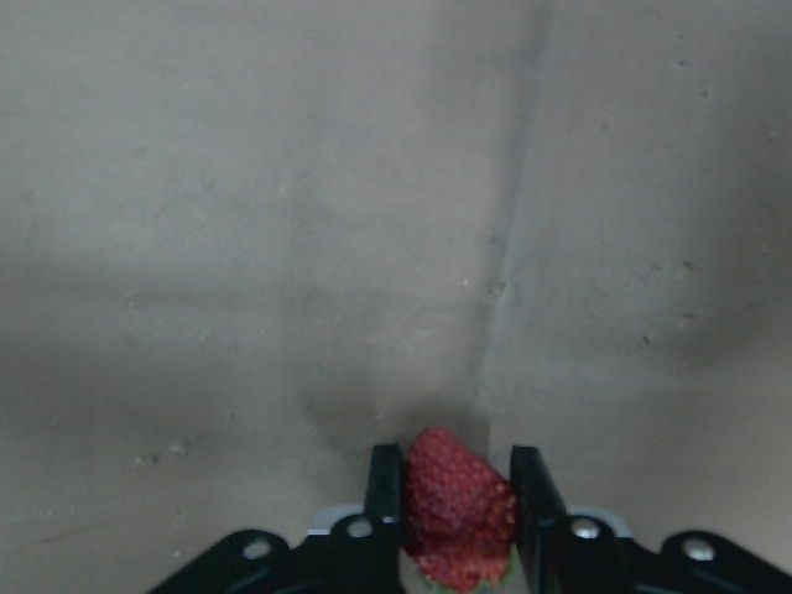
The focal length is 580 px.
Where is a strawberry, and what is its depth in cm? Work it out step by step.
Pixel: (460, 501)
Endpoints: (406, 508), (514, 511)
Size in pixels = √((514 − 406)² + (511 − 508)²) = 108 px
Physical size ≈ 2.6 cm
Distance from the camera = focal length × physical size / size in pixels = 580 × 2.6 / 108 = 14.0 cm
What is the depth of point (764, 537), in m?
0.18
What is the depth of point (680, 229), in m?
0.15
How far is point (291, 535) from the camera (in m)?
0.16
